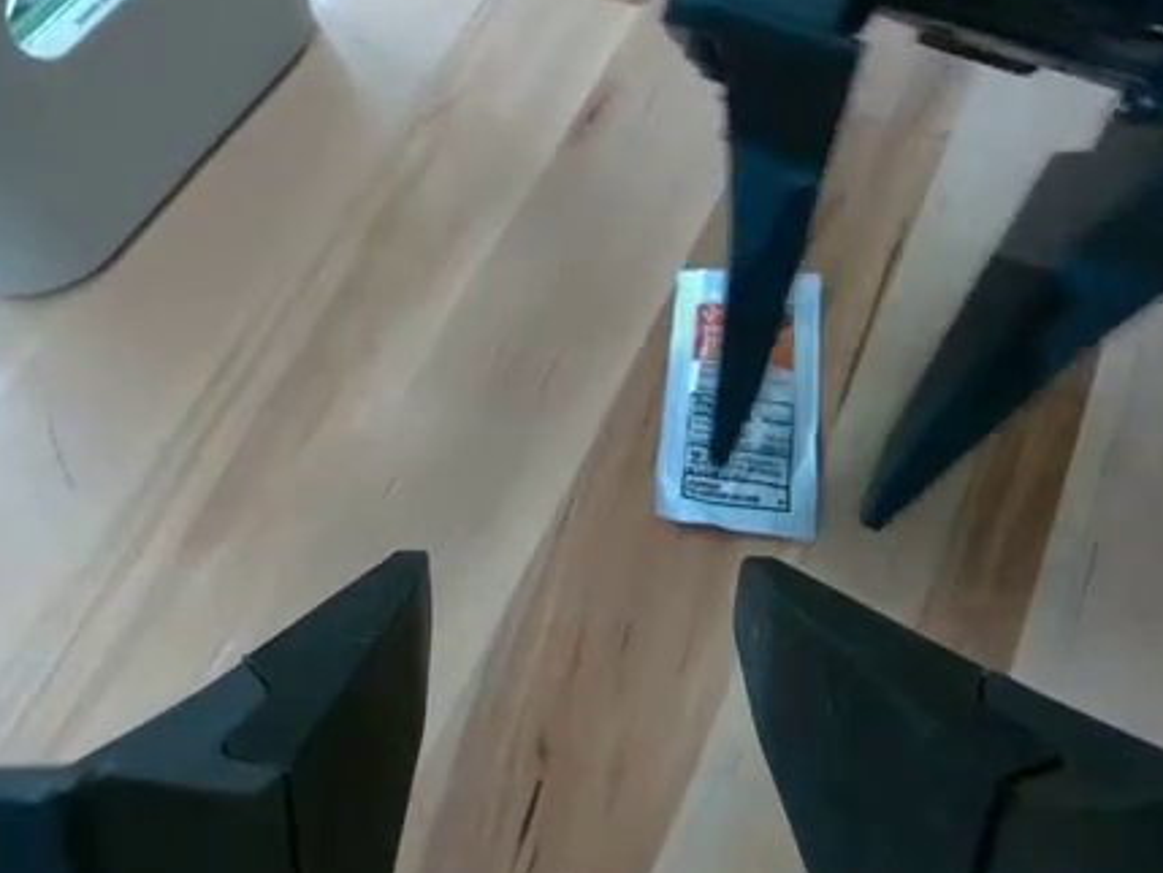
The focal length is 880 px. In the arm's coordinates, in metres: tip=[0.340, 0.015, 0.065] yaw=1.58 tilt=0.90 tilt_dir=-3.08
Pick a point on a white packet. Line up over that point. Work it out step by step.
White packet: pixel (749, 497)
Spot straight below the gripper: (598, 729)
Gap right in the picture ≈ 0.032 m
Gap up in the picture ≈ 0.045 m
Picture right, in the arm's axes = (cos(yaw), sin(yaw)) = (cos(1.58), sin(1.58)) = (-0.009, 1.000)
Picture up, in the arm's axes = (-sin(yaw), cos(yaw)) = (-1.000, -0.009)
Move = gap right · picture right + gap up · picture up = 0.032 · (-0.009, 1.000) + 0.045 · (-1.000, -0.009) = (-0.045, 0.032) m
Target = tip + move = (0.340, 0.015) + (-0.045, 0.032) = (0.295, 0.047) m
Distance to move = √((-0.045)² + 0.032²) = 0.055 m
Lined up already (within 0.02 m)? 0.055 ≥ 0.02, so no
